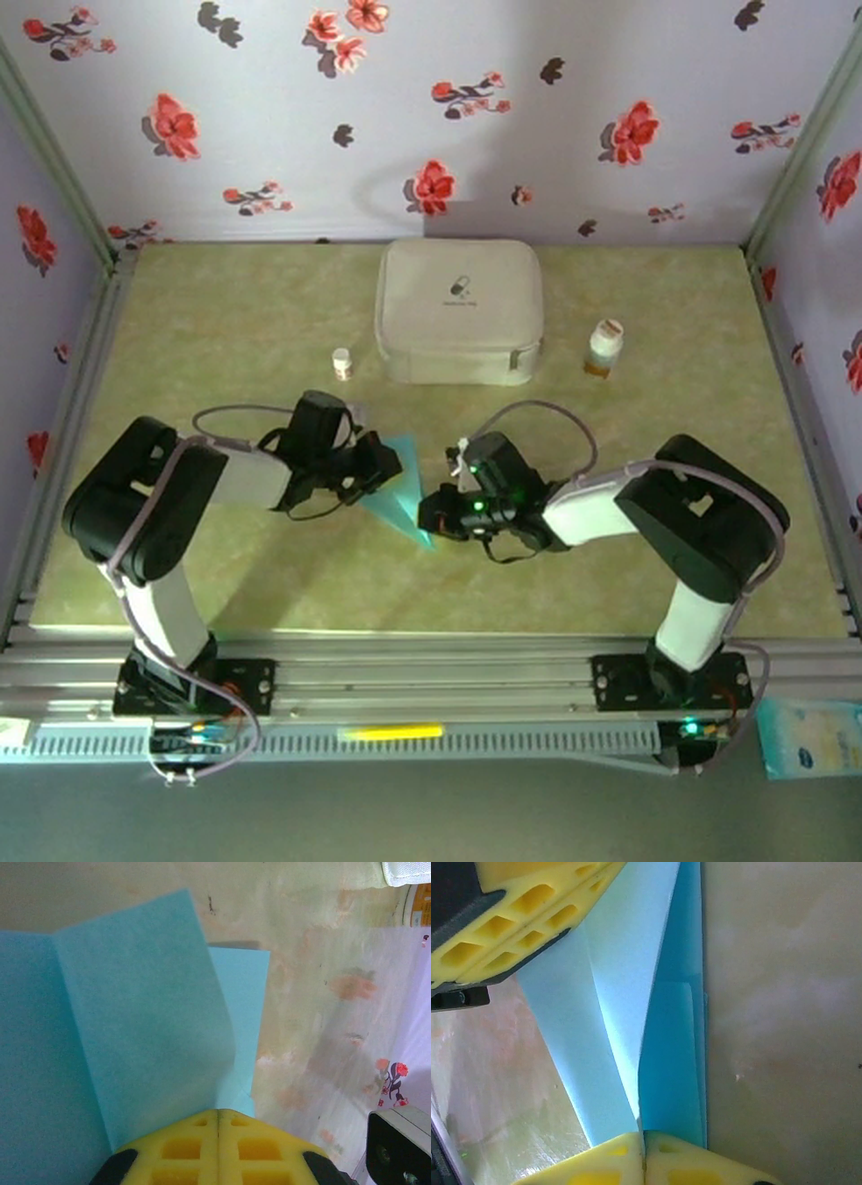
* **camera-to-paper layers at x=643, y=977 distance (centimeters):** 8.8
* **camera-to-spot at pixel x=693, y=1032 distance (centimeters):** 8.1
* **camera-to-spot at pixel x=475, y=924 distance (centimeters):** 7.0
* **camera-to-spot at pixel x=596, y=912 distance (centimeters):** 9.9
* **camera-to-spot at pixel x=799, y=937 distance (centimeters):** 6.2
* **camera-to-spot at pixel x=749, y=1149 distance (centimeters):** 7.7
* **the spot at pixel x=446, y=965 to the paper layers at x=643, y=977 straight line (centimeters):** 4.8
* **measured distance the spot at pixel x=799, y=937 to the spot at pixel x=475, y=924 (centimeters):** 6.5
